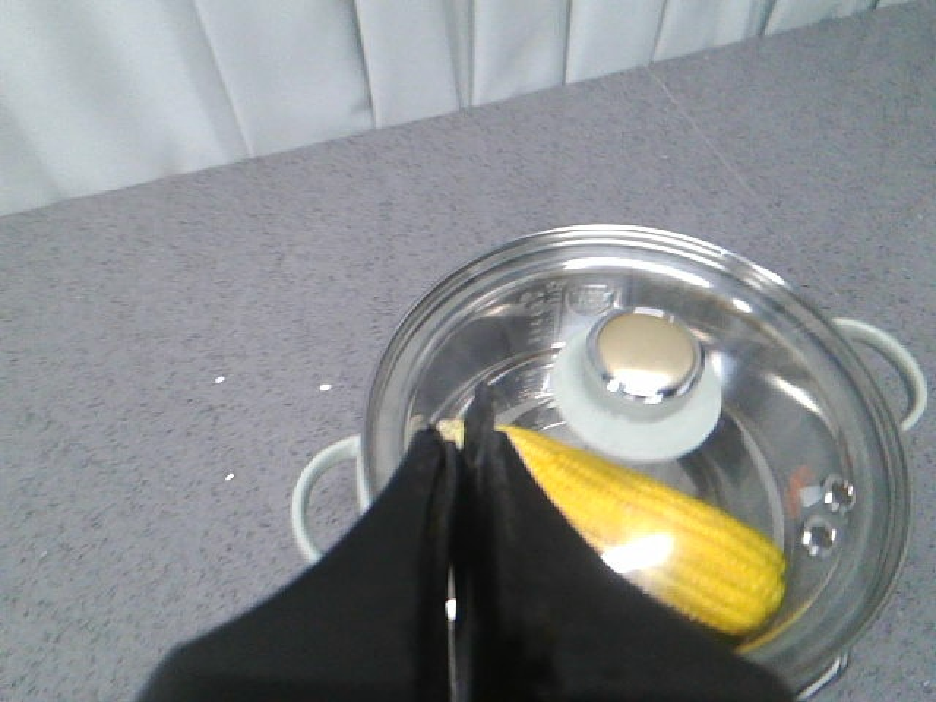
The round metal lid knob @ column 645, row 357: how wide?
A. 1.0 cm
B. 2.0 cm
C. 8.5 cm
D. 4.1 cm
D
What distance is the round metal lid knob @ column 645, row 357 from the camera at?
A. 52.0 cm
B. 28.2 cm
B
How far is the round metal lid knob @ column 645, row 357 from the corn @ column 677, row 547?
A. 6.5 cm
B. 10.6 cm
B
